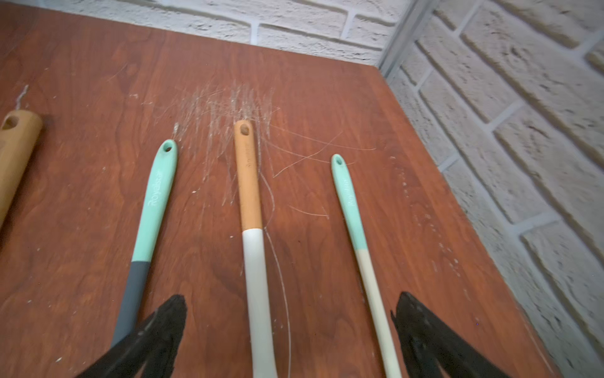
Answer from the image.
Guess how far pixel (48, 235) is from the lens. Answer in inches. A rough figure will do.
6
Relative to the camera, is pixel (114, 70) nearer than pixel (350, 322)?
No.
Distance, pixel (392, 49) to pixel (439, 56) (inches)? A rough figure will do.
4
